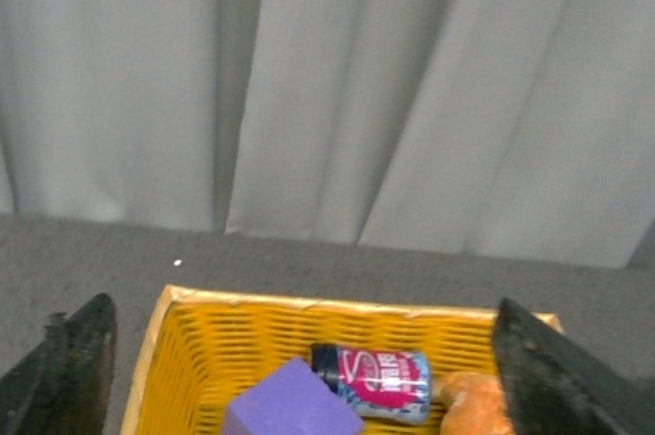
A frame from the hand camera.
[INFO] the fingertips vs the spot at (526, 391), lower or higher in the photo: higher
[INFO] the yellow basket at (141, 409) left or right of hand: left
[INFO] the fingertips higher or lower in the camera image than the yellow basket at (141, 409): higher
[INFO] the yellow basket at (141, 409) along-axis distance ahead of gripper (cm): 15
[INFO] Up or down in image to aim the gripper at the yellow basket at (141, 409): down
